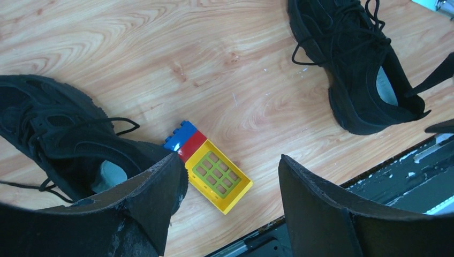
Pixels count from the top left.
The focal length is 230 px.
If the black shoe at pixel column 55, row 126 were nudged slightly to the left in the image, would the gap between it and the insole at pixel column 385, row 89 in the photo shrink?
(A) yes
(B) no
(B) no
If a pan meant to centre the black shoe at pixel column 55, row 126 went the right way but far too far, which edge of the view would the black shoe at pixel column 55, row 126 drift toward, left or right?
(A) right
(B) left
(A) right
